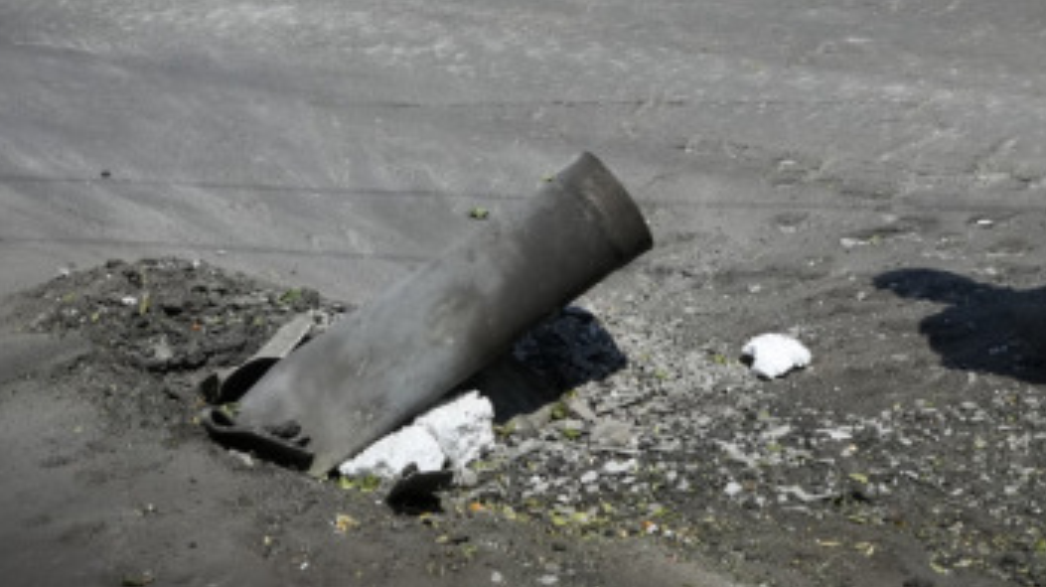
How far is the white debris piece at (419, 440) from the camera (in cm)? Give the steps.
Edge pixels: (345, 476), (487, 396)
Real span ≈ 33.7 cm
Span in pixels = √((487 − 345)² + (476 − 396)²) = 163 px
Focal length ≈ 2150 px
Distance = focal length × real span ÷ span in pixels = 2150 × 33.7 ÷ 163 = 444.5 cm
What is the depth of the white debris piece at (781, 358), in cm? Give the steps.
Edge pixels: (742, 354), (812, 354)
Real span ≈ 16.4 cm
Span in pixels = 812 − 742 = 70 px
Distance = focal length × real span ÷ span in pixels = 2150 × 16.4 ÷ 70 = 503.7 cm
